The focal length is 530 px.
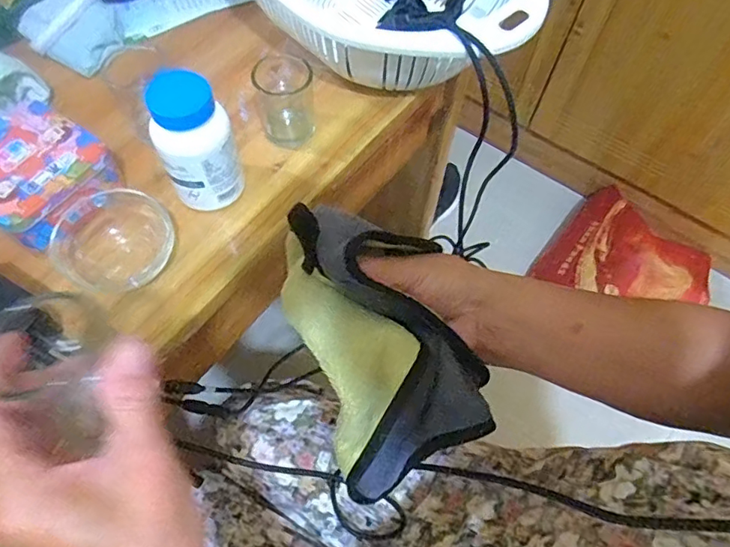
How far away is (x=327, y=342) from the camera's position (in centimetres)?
29.3

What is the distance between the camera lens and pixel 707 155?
3.547 feet

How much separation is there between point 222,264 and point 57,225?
130 mm

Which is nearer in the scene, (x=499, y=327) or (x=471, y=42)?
(x=499, y=327)

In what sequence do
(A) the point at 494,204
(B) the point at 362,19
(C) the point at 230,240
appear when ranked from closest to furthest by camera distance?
(C) the point at 230,240 → (B) the point at 362,19 → (A) the point at 494,204

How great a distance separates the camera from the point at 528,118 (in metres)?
1.25

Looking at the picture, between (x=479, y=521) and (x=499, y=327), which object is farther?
(x=479, y=521)

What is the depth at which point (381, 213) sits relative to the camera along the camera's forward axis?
1.01 meters

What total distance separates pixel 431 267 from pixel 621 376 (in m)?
0.16

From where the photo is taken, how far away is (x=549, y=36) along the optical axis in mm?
1156

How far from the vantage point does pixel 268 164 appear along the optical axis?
0.49m

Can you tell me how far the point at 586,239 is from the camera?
116.5cm

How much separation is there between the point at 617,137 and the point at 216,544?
1101 millimetres

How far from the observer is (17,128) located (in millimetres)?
441

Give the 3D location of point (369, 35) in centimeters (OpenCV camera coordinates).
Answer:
(0.3, -19.2, 42.9)

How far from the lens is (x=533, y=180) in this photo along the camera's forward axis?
1387 millimetres

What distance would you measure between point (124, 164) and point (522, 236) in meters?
1.14

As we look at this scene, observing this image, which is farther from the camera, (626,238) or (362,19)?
(626,238)

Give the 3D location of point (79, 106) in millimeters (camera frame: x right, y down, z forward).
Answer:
(-280, -164, 523)

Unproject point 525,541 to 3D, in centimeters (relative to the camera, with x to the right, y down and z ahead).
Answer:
(10.6, 17.7, 35.1)

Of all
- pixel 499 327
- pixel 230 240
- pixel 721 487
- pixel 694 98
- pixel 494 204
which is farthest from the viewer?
pixel 494 204

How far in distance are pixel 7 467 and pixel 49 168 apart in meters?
0.29

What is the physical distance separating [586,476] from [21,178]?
0.47 m
